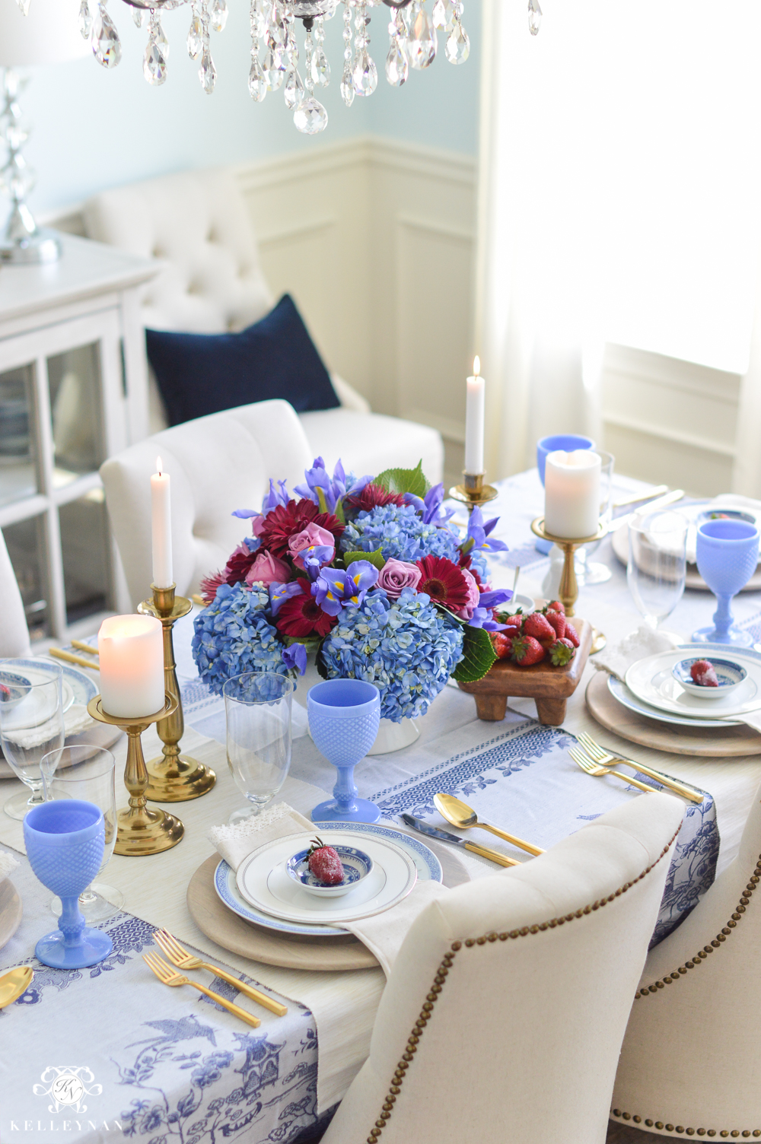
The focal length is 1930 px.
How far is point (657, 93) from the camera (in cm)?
437.3
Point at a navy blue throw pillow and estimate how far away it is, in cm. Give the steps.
Location: (240, 367)
Edge pixels: (154, 372), (322, 363)
Apparent span = √((322 - 154)² + (372 - 363)²) = 168 px
Physical span ≈ 38.4 cm
Depth = focal length · physical span / apparent span = 1930 · 38.4 / 168 = 441.1 cm
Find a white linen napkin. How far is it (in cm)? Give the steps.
Location: (365, 928)
Edge pixels: (214, 827), (409, 928)
Apparent span = √((409 - 214)² + (928 - 827)²) = 220 px
Physical span ≈ 25.1 cm
Depth = focal length · physical span / apparent span = 1930 · 25.1 / 220 = 220.2 cm
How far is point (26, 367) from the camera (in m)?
3.836
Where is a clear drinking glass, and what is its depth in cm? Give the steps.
Location: (97, 791)
Edge pixels: (77, 747), (102, 921)
Apparent span = √((102 - 77)² + (921 - 747)²) = 176 px
Physical span ≈ 20.2 cm
Depth = focal length · physical span / apparent span = 1930 · 20.2 / 176 = 221.5 cm
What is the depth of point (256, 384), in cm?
445.7
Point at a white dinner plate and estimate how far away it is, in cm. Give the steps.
Location: (310, 928)
Edge pixels: (228, 907), (425, 846)
Apparent span = √((425 - 228)² + (907 - 846)²) = 206 px
Physical span ≈ 24.0 cm
Depth = focal length · physical span / apparent span = 1930 · 24.0 / 206 = 224.9 cm
